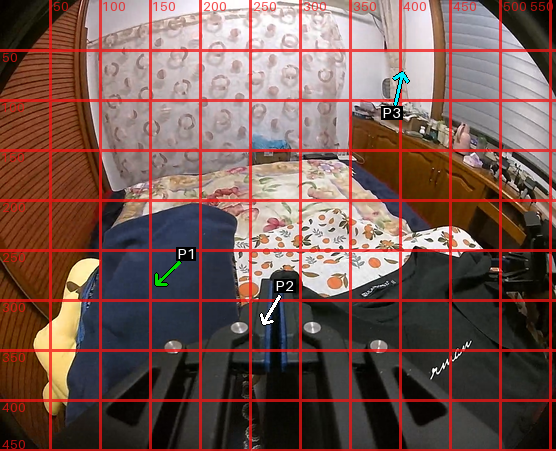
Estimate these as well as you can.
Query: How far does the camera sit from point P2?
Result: 79 millimeters
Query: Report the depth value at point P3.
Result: 1326 millimeters
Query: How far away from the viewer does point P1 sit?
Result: 127 millimeters
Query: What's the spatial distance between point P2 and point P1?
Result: 91 millimeters
